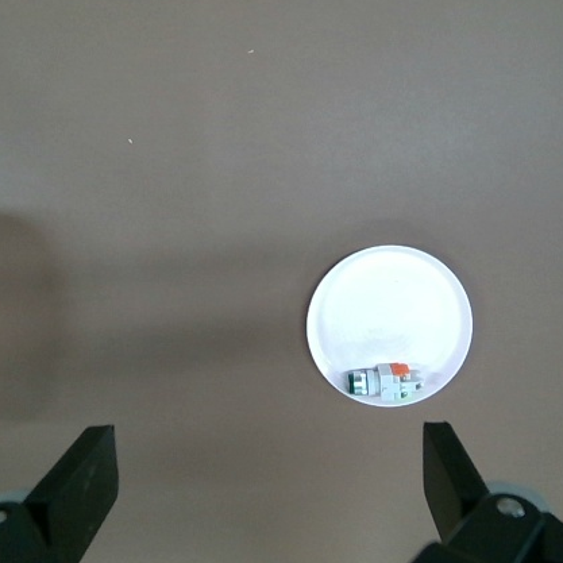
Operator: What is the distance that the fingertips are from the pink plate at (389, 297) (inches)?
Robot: 17.4 in
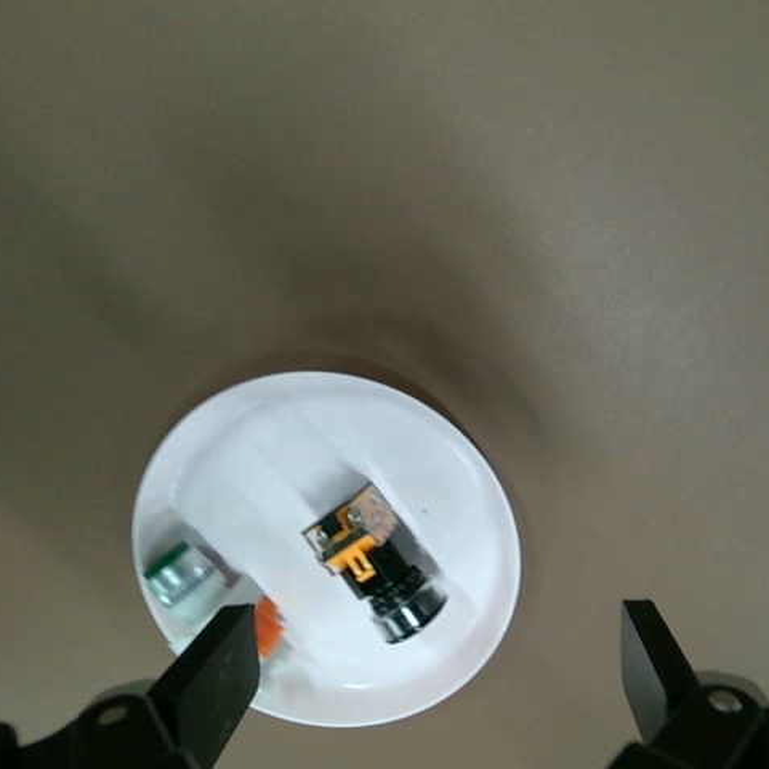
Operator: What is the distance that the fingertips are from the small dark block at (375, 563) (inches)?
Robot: 4.5 in
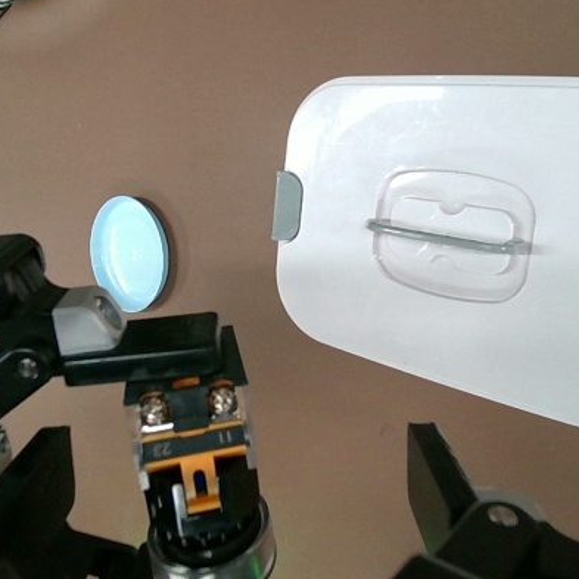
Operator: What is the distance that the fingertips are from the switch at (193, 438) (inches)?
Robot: 1.6 in
